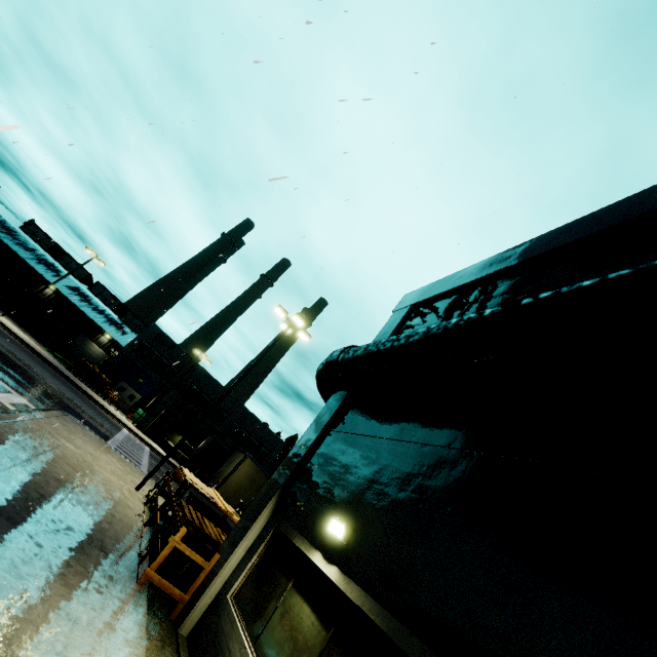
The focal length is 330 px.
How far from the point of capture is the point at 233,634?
560 cm

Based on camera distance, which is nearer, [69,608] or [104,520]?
[69,608]

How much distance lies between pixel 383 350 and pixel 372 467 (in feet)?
7.62

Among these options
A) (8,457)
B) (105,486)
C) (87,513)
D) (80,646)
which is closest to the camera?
(80,646)

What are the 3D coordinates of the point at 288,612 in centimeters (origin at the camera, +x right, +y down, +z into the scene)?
(-63, 455, 527)

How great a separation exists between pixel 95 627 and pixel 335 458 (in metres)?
4.71

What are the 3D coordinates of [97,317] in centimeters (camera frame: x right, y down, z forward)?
(-3043, -142, 4319)

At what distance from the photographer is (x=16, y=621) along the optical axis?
3873 mm

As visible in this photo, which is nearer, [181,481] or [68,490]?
[68,490]

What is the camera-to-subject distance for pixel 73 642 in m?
4.22

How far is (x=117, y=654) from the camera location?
4.61 m

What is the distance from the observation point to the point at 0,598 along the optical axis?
397cm

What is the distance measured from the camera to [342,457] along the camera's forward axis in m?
7.39

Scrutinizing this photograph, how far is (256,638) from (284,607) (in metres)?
0.62

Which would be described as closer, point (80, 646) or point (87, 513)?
point (80, 646)

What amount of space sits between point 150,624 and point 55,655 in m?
2.81

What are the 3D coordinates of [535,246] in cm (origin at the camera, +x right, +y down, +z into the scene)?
(490, -193, 779)

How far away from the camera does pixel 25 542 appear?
522 cm

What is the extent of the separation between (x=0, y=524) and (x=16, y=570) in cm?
105

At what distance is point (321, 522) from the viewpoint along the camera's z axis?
20.3 feet

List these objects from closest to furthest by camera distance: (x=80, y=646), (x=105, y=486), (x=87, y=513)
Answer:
1. (x=80, y=646)
2. (x=87, y=513)
3. (x=105, y=486)

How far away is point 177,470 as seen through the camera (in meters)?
13.0

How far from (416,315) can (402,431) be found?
4951 millimetres
